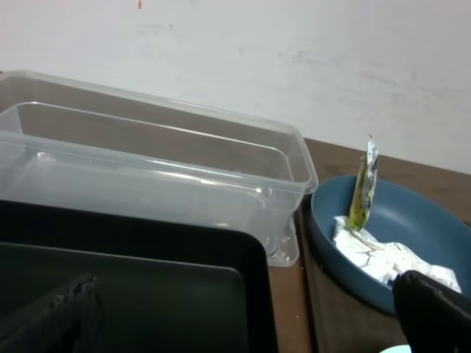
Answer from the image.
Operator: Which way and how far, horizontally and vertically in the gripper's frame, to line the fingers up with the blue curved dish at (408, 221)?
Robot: Right 8 in, down 6 in
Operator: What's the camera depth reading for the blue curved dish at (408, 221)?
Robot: 16 in
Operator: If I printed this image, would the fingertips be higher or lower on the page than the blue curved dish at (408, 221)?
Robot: Lower
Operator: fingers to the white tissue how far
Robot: 11 in
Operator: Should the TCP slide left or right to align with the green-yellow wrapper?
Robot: Right
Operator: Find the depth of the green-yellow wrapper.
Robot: 15 in
